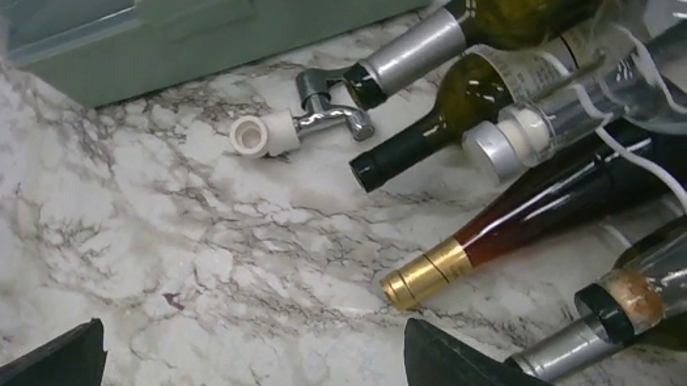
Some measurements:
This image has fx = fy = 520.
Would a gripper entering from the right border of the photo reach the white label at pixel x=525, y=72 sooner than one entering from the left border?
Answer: yes
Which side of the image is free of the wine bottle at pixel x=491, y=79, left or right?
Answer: left
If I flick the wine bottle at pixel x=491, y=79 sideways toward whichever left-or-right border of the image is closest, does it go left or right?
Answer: right
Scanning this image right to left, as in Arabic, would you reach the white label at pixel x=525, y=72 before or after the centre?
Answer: before
